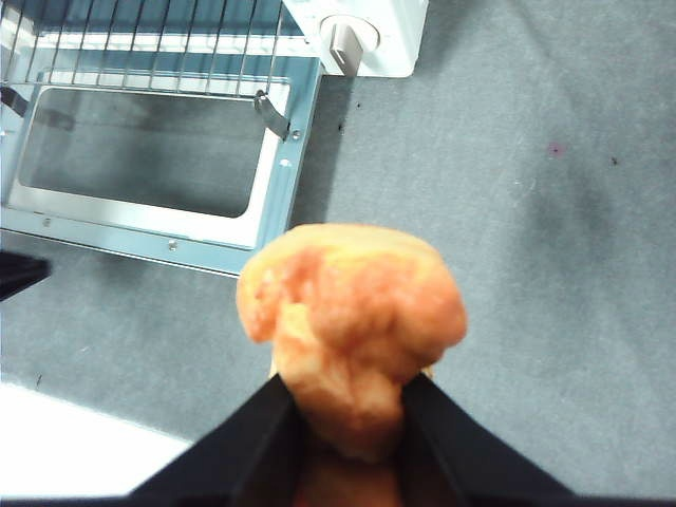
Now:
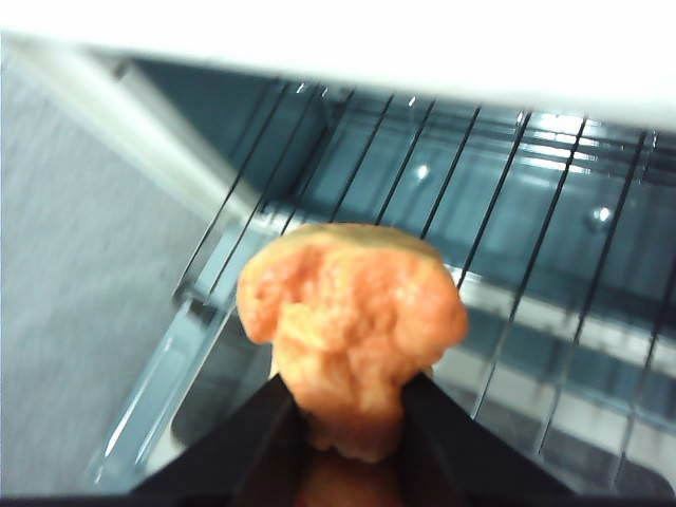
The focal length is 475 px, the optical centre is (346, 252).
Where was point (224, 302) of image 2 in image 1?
[31, 98]
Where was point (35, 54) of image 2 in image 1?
out of view
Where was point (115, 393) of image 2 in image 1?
out of view
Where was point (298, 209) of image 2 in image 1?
[65, 25]
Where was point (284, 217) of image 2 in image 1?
[57, 32]
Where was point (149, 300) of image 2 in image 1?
out of view
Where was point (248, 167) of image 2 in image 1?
[20, 0]
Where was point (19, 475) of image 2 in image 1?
out of view
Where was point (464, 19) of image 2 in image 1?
out of view
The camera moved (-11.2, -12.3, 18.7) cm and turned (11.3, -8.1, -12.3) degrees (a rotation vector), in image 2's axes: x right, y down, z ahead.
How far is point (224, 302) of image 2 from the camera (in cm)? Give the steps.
In image 1: (31, 98)
Lens distortion: small
Corrected for the turn = (31, 98) rotated by (-11.3, 8.1, 12.3) degrees = (157, 155)
Parallax in y = 155 - 302 = -147 px
Pixels from centre = 155 - 252 = -97 px
Depth = (focal length × move down - pixels from centre × move ahead) / parallax = (475 × (-12.3) - (-97) × 18.7) / (-147) = (-5842.5 - (-1813.9)) / (-147) = -4028.6 / (-147) = 27.4 cm
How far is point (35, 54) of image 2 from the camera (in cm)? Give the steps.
In image 1: out of view, so can't triangulate
Estimated depth ≈ 17.2 cm
